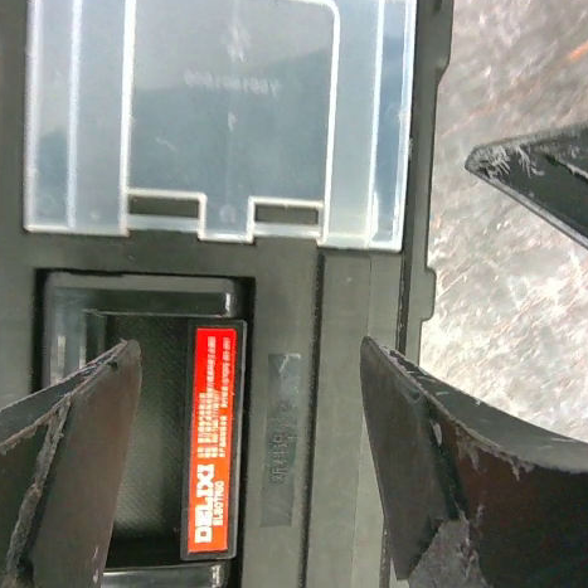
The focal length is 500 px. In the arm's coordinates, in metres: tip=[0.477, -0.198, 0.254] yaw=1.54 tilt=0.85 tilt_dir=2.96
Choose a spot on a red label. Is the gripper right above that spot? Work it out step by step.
Red label: pixel (214, 443)
Going straight down, the gripper lands at: (234, 337)
Offset right in the image ≈ -0.008 m
Offset up in the image ≈ -0.040 m
Image right, in the arm's axes = (cos(yaw), sin(yaw)) = (cos(1.54), sin(1.54)) = (0.031, 1.000)
Image up, in the arm's axes = (-sin(yaw), cos(yaw)) = (-1.000, 0.031)
Move = offset right × image right + offset up × image up = -0.008 × (0.031, 1.000) + (-0.040) × (-1.000, 0.031) = (0.040, -0.009) m
Goal = tip + move = (0.477, -0.198) + (0.040, -0.009) = (0.517, -0.207) m
Length of the move = √(0.040² + (-0.009)²) = 0.041 m
Lined up (within 0.02 m)? 0.041 ≥ 0.02, so no
